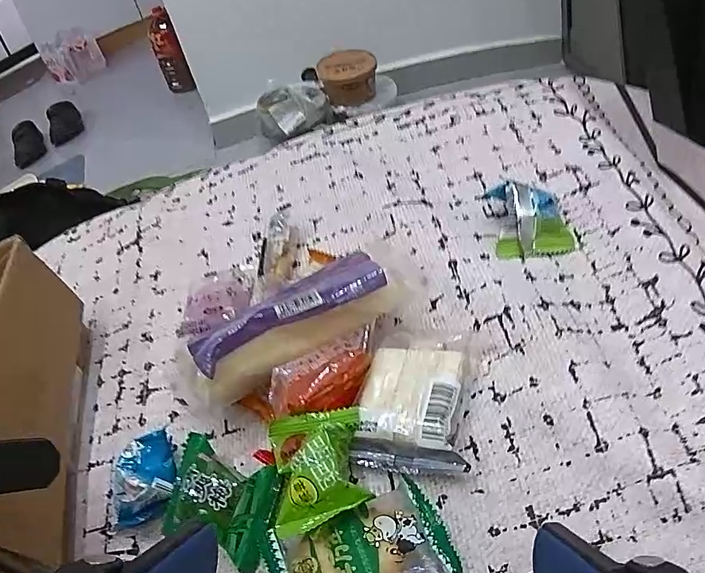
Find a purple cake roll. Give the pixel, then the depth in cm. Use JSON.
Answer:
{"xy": [289, 322], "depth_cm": 28.8}

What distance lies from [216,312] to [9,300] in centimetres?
12.9

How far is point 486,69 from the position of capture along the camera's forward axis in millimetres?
1453

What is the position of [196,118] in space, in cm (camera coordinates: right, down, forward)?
(-44.1, -49.1, 161.7)

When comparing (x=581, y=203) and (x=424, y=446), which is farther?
(x=581, y=203)

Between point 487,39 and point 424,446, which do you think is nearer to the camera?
point 424,446

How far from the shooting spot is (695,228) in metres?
0.325

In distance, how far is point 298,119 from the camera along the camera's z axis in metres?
1.264

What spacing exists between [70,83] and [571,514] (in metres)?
2.525

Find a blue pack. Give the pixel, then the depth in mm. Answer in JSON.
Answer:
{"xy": [144, 471], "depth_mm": 287}

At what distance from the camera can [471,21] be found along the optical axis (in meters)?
1.375

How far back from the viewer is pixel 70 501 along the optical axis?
0.310 m

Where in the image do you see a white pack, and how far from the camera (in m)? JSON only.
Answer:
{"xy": [416, 391], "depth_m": 0.274}

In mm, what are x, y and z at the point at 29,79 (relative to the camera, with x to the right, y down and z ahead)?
(-1559, -1074, 2482)

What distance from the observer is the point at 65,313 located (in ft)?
1.195

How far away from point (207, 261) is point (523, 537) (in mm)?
287

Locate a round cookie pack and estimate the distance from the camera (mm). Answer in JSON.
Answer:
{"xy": [366, 559], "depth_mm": 228}

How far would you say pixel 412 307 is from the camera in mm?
337

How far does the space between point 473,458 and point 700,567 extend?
12.0 centimetres

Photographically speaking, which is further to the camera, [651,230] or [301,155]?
[301,155]

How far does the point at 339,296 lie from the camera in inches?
11.39
